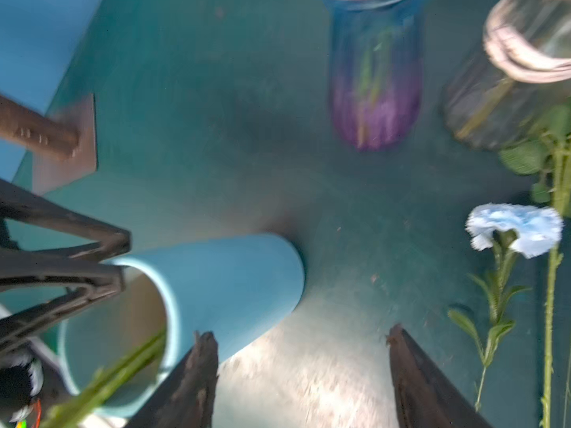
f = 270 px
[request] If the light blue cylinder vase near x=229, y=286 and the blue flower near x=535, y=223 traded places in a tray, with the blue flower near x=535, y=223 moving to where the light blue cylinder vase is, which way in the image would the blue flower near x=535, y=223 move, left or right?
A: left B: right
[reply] A
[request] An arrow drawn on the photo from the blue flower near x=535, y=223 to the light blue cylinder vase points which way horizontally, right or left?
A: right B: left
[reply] B
